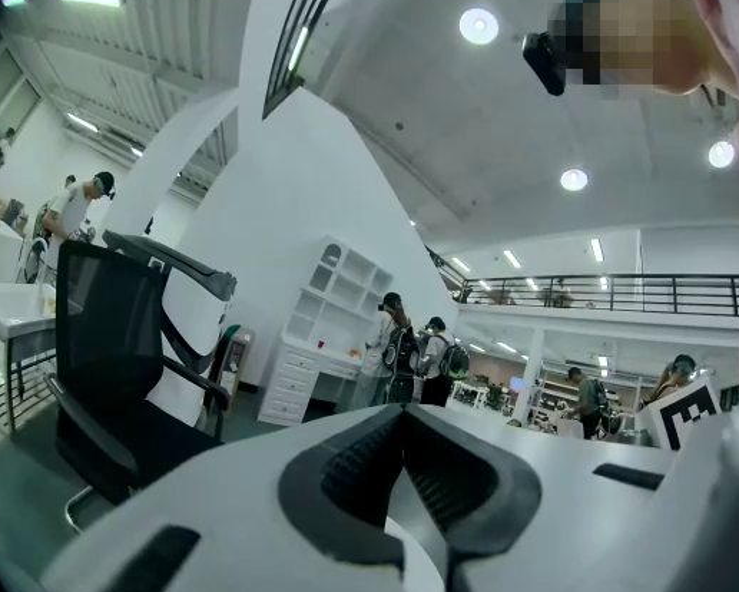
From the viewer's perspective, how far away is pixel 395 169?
591.3 cm

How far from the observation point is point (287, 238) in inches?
87.46

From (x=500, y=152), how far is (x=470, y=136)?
83.1 cm

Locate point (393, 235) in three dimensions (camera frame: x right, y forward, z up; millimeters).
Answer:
(309, 2849, 818)

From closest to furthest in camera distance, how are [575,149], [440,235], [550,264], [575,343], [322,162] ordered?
[322,162] < [575,149] < [575,343] < [550,264] < [440,235]

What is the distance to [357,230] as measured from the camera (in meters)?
2.589

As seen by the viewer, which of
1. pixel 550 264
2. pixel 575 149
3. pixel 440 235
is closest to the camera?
pixel 575 149

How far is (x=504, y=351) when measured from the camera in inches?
230.99

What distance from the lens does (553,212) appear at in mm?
4161

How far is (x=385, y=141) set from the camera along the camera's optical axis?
5224mm

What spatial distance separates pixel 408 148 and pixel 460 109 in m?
1.831

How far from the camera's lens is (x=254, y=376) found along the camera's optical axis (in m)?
2.099

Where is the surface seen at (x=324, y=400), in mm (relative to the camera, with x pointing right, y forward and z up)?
(-574, 2495, -1276)

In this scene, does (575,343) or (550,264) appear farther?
(550,264)

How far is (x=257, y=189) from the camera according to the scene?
6.739 ft

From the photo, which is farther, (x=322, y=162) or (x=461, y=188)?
(x=461, y=188)

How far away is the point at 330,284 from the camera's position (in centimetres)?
224.6

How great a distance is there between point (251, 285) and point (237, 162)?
52.16 inches

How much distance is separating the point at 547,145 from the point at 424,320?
187.40 inches

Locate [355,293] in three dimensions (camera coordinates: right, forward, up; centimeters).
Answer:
(-15.7, 246.7, 3.3)

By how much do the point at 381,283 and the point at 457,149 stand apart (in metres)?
4.523

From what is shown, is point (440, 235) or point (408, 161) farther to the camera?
point (440, 235)

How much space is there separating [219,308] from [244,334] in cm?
79.5
